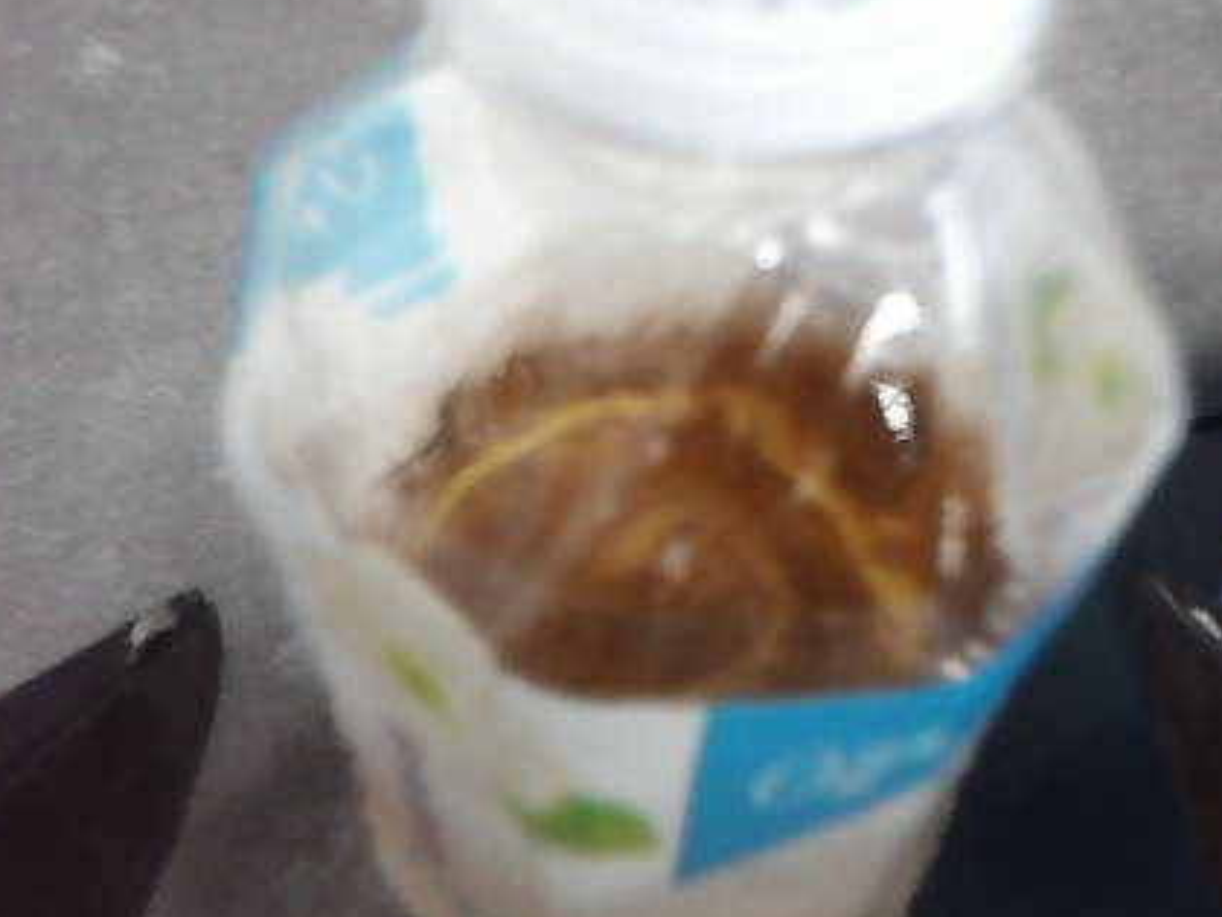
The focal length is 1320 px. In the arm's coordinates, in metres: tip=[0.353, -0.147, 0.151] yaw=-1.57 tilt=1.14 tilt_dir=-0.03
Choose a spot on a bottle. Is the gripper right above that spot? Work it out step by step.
Bottle: at (705, 481)
Where the gripper would land: (689, 656)
Error right in the picture ≈ 0.002 m
Error up in the picture ≈ 0.021 m
Picture right, in the arm's axes = (cos(yaw), sin(yaw)) = (cos(-1.57), sin(-1.57)) = (0.001, -1.000)
Picture up, in the arm's axes = (-sin(yaw), cos(yaw)) = (1.000, 0.001)
Move = error right × picture right + error up × picture up = 0.002 × (0.001, -1.000) + 0.021 × (1.000, 0.001) = (0.021, -0.002) m
New position = tip + move = (0.353, -0.147) + (0.021, -0.002) = (0.374, -0.149) m
Length of the move = √(0.021² + (-0.002)²) = 0.021 m
Lined up (within 0.02 m)? 0.021 ≥ 0.02, so no
